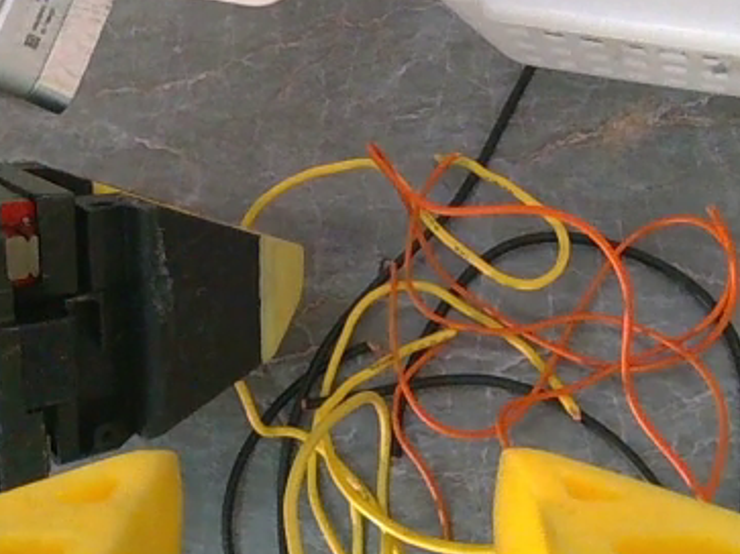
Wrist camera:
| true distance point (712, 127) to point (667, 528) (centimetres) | 20.0 |
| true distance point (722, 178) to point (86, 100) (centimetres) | 24.5 |
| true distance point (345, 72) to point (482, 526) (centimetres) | 16.1 |
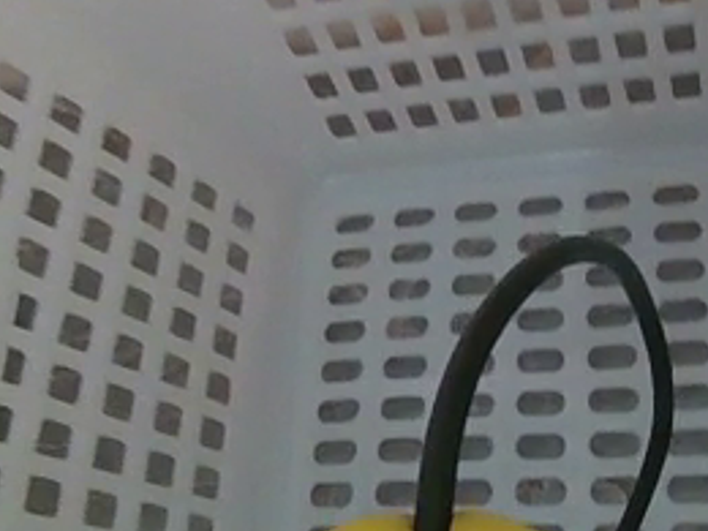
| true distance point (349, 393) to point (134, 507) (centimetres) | 5.5 |
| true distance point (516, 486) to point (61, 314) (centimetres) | 9.9 |
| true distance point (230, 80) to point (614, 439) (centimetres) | 11.3 |
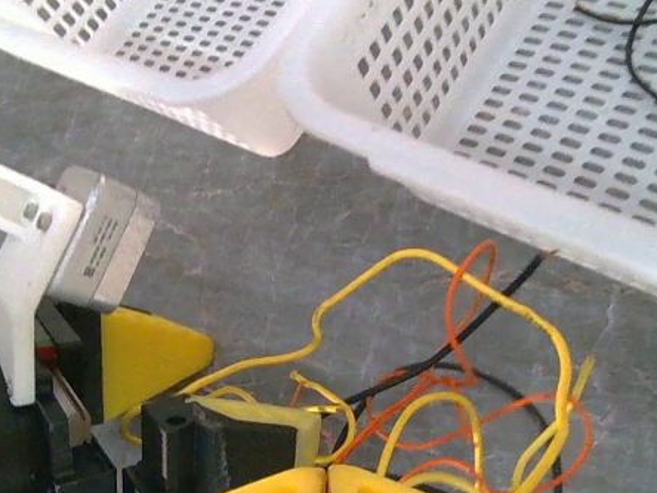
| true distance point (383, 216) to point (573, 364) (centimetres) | 12.1 |
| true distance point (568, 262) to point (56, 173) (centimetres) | 33.0 |
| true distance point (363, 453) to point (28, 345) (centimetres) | 15.1 |
